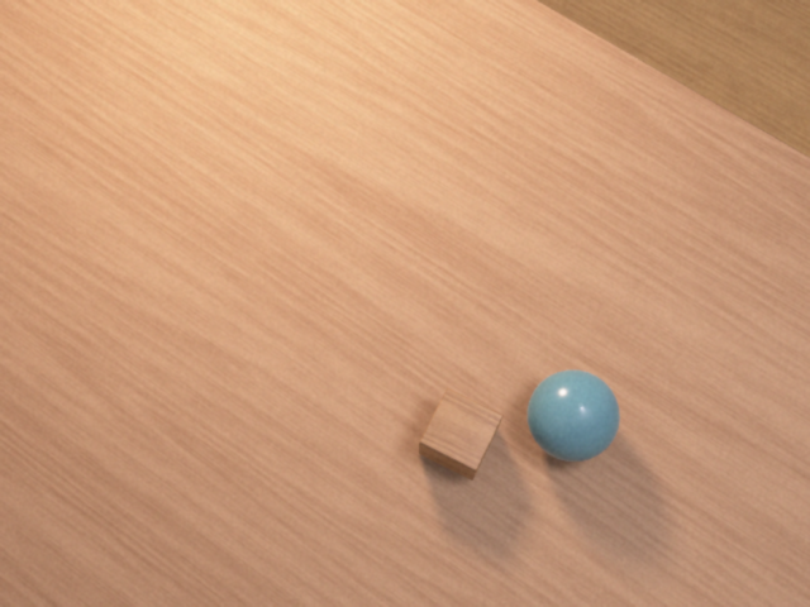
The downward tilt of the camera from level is 71 deg.
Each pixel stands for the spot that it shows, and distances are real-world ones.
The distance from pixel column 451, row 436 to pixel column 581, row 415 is 9.3 centimetres.
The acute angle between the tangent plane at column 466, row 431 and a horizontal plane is 0 deg.
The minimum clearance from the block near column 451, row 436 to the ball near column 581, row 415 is 1.9 centimetres.
